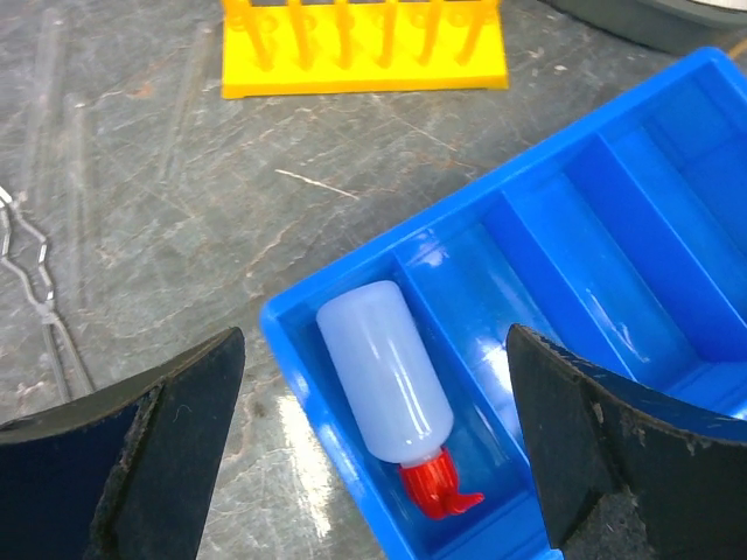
### How far left or right of the fingertips is the bottle (centimetres)? Positive means left.
-0.9

### How far does the arm still need to advance before the fingertips are even with the bottle (centimetres)?
4.4

